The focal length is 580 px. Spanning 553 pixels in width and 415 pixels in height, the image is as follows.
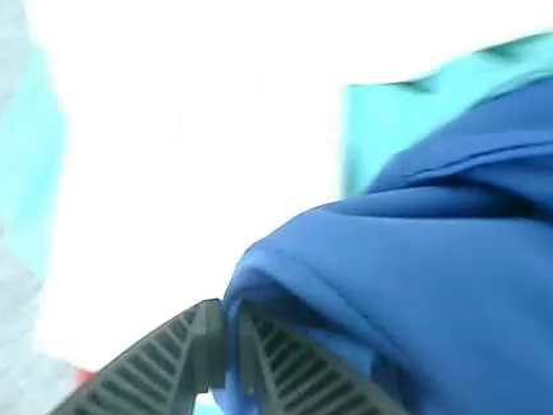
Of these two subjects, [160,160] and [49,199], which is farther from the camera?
[49,199]

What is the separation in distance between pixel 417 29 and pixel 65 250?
0.199 metres

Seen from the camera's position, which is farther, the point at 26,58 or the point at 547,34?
the point at 26,58

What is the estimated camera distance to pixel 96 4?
0.290 m

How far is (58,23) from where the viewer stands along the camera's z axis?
0.304 metres

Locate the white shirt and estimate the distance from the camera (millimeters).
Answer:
(304, 10), 225 millimeters

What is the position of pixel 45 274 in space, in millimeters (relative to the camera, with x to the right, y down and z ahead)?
(-133, 39, 334)

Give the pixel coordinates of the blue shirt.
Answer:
[523, 295]

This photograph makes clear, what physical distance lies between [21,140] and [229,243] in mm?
164

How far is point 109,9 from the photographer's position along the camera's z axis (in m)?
0.285

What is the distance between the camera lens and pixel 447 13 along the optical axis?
197 mm

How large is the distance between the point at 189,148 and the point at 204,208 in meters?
0.028

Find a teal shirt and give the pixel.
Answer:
[401, 119]

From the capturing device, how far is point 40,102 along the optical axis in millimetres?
327

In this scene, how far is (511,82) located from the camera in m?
0.175

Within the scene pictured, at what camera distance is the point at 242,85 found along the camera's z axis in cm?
24.0

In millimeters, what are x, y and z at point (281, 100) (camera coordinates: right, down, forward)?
(2, -42, 230)

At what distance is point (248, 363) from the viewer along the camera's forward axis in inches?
4.64

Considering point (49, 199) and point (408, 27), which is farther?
point (49, 199)

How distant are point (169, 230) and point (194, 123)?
1.91 inches
